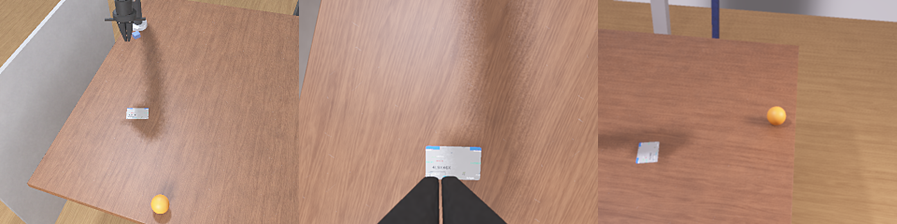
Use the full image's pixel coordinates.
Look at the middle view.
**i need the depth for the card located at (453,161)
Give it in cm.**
I'd say 41.8 cm.

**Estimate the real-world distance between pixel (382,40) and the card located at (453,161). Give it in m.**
Looks like 0.213 m.

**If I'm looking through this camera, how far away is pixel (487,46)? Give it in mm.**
The depth is 393 mm.

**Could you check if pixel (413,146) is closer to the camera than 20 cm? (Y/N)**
N.

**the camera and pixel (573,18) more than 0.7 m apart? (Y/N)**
N.

